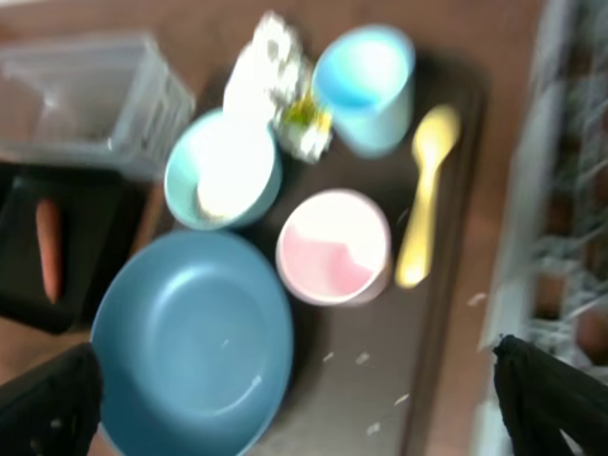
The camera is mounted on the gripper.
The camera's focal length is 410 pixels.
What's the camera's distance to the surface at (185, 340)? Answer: 395 mm
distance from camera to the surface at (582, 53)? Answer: 342 mm
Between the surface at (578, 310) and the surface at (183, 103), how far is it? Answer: 419 mm
